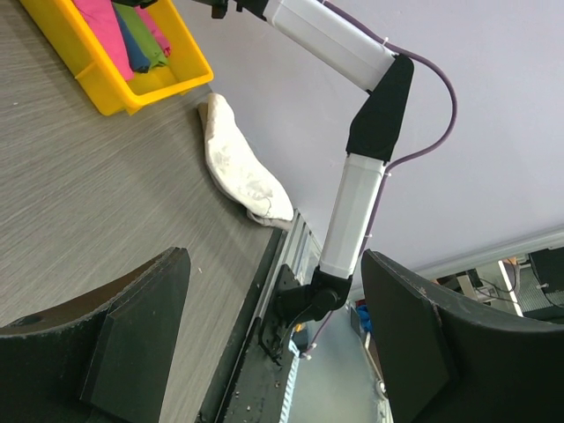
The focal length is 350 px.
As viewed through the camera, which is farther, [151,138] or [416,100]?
[416,100]

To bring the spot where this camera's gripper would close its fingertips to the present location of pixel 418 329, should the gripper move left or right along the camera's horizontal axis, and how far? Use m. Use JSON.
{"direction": "right", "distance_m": 0.038}

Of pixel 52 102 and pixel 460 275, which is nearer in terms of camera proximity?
pixel 52 102

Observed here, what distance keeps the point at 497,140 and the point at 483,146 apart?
2.7 centimetres

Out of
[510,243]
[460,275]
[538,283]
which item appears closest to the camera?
[510,243]

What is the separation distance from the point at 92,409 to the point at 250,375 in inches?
18.06

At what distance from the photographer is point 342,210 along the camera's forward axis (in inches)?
19.64

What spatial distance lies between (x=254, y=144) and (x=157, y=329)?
2.385 ft

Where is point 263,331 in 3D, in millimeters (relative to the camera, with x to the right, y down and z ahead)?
(-31, 185, 540)

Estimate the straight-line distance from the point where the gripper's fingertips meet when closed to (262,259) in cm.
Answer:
49.7

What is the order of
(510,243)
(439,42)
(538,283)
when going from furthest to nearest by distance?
(538,283)
(510,243)
(439,42)

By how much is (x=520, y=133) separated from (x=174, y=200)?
67.8 centimetres

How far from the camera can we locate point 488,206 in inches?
30.76

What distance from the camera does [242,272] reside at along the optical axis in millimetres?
571

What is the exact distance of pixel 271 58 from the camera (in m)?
0.706

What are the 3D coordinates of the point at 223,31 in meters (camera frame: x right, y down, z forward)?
(-0.121, -0.370, 0.697)

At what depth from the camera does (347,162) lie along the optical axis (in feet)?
1.557

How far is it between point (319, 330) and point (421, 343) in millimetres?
642

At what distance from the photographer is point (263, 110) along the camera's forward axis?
764 mm

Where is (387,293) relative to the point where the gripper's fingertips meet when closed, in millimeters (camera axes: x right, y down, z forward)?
(38, 8, -36)

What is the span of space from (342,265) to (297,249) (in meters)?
0.267

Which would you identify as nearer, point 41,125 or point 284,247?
point 41,125

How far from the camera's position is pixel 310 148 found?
78.8 cm

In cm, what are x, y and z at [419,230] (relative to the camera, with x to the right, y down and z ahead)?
(33.5, 4.2, 84.4)

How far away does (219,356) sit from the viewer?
0.455 meters

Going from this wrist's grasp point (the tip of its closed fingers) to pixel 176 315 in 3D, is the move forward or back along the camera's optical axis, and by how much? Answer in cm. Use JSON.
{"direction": "back", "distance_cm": 2.0}

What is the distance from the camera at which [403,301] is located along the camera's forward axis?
0.099 meters
